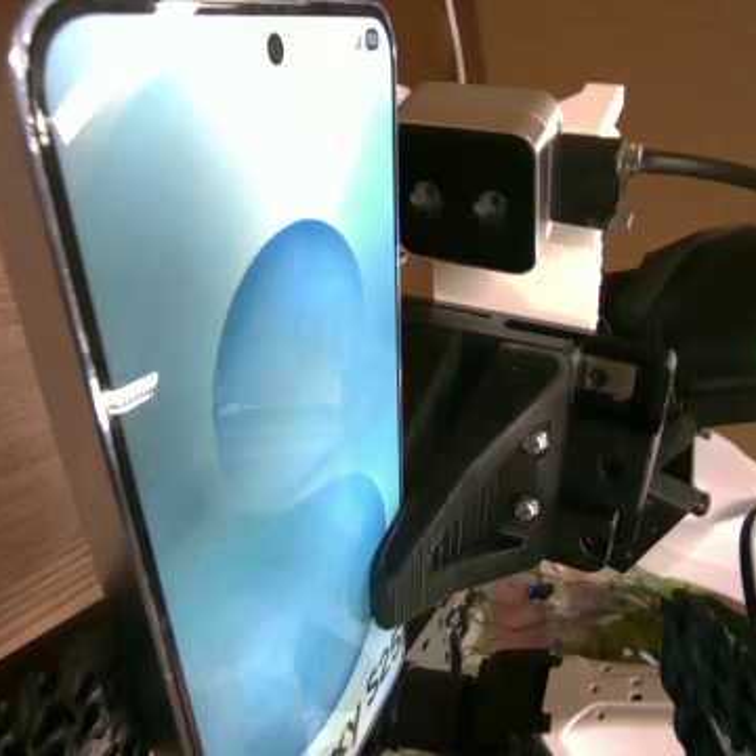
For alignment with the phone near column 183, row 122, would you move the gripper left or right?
left

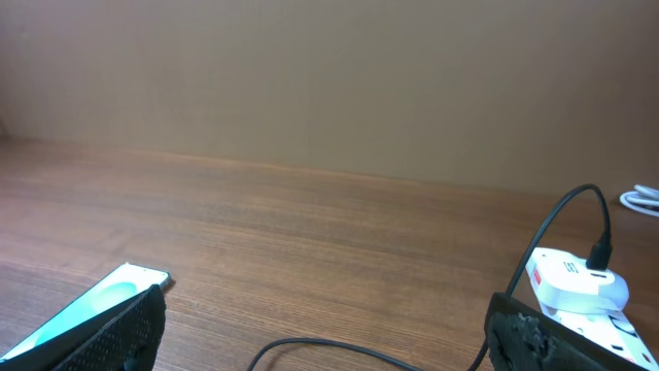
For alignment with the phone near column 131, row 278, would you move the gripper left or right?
left

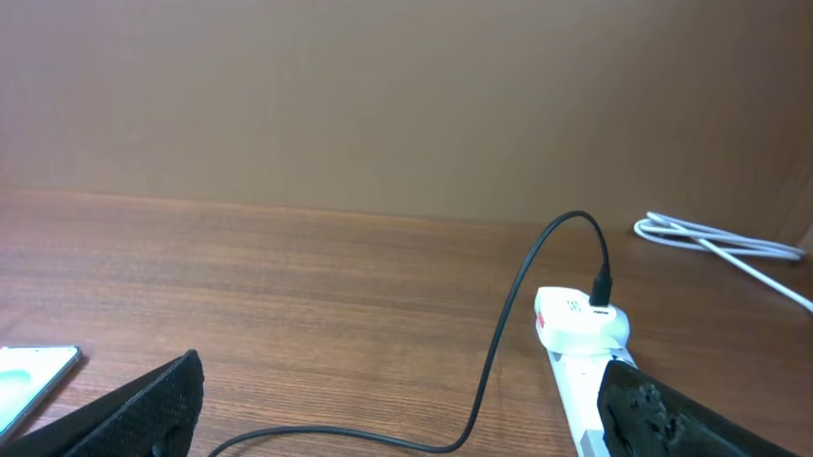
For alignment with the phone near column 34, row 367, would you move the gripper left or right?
left

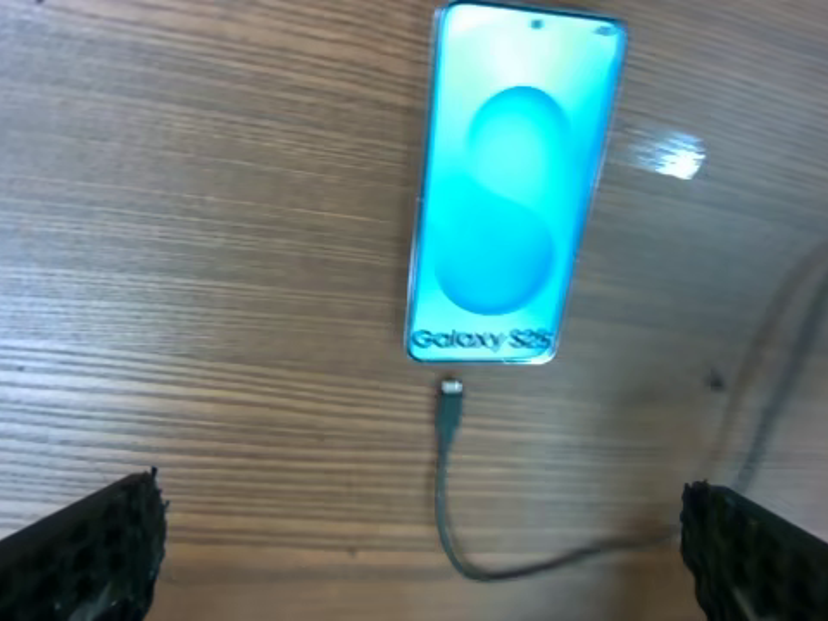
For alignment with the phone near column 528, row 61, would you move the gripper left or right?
right

